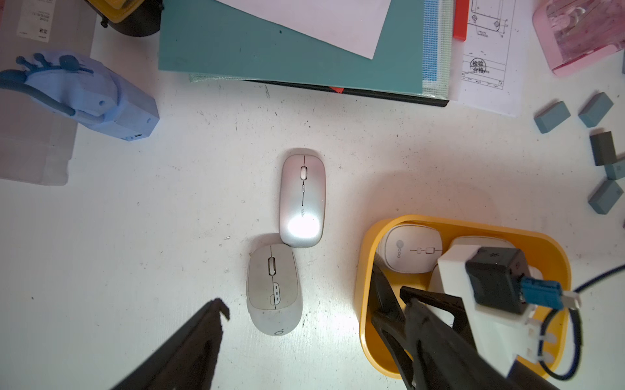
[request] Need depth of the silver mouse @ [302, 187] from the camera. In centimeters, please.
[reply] 26.6 centimeters
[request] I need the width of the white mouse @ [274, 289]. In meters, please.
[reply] 0.062 meters
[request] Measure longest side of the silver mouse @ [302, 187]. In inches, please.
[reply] 4.2 inches
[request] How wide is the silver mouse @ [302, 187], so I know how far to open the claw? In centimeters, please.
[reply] 5.5 centimeters
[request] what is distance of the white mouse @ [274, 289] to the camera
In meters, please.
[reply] 0.248 meters
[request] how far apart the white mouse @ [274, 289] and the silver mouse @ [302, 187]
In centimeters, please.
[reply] 11.4 centimeters
